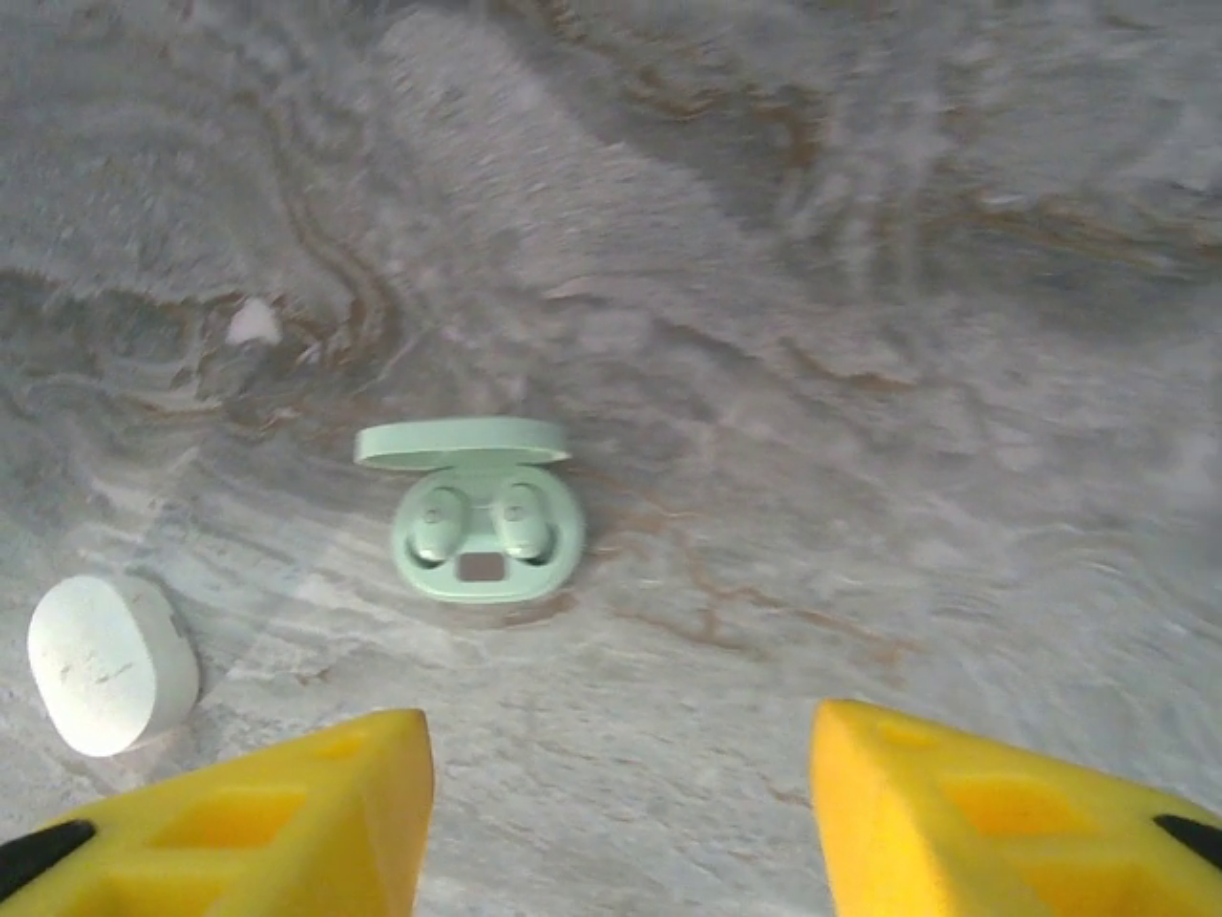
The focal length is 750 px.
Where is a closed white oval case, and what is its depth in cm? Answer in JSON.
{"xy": [111, 661], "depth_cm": 23.1}
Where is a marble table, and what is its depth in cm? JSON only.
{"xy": [860, 287], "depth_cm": 22.9}
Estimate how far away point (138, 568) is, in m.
0.27
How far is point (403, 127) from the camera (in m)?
0.27
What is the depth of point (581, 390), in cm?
24.2
